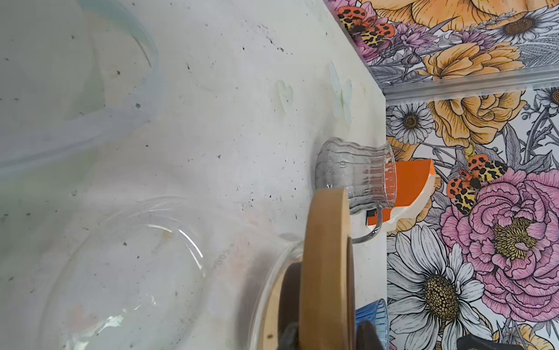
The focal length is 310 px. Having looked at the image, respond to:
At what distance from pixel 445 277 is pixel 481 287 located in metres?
0.085

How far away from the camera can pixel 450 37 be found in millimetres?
572

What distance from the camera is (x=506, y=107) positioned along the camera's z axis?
0.695 meters

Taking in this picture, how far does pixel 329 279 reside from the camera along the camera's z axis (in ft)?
0.275

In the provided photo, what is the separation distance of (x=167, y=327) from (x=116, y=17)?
181 mm

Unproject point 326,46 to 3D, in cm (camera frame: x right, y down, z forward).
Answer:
(7.3, -18.3, 45.4)

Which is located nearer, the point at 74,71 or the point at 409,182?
the point at 74,71

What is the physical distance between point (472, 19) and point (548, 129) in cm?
36.3

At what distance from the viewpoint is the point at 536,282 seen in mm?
631

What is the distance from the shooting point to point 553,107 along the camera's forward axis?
0.640m

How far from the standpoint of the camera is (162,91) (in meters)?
0.218

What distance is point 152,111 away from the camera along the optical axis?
0.212m

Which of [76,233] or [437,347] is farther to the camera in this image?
[437,347]

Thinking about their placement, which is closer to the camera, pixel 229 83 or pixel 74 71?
pixel 74 71

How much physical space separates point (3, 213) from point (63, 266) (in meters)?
0.034

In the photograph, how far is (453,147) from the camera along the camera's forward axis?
0.757 m

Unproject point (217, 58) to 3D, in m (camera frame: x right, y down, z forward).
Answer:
(-0.048, -0.089, 0.261)
